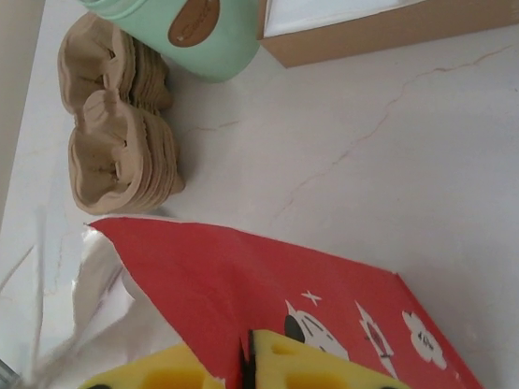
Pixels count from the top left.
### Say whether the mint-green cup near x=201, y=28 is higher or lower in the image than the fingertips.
Higher

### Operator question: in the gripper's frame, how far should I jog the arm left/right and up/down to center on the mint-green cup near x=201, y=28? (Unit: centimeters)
Left by 3.7 centimeters, up by 7.4 centimeters

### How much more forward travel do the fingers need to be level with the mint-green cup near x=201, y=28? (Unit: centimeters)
Roughly 29.5 centimeters

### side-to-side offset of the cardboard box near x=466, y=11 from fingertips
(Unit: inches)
Right by 6.1 inches

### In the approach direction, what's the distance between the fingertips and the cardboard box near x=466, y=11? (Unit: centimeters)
Roughly 22.2 centimeters

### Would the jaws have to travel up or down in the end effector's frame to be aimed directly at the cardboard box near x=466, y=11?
Up

